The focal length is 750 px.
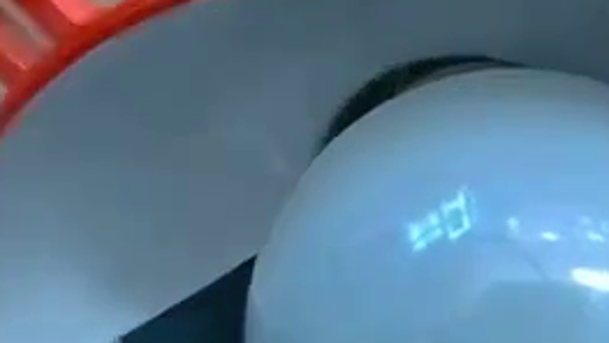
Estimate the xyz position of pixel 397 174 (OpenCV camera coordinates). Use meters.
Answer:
(0.009, 0.000, 0.070)

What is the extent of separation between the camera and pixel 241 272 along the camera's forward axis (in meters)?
0.10

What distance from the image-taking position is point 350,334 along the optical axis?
70 mm

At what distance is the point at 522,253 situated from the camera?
2.54 inches

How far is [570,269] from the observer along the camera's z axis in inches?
2.51

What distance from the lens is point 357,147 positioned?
0.246ft

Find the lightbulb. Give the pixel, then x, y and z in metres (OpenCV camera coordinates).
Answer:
(526, 318), at (0.020, 0.013, 0.064)

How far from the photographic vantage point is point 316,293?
0.07 meters

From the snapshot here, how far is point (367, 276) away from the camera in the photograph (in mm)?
69

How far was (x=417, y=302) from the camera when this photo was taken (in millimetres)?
67

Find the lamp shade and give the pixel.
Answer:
(89, 193)
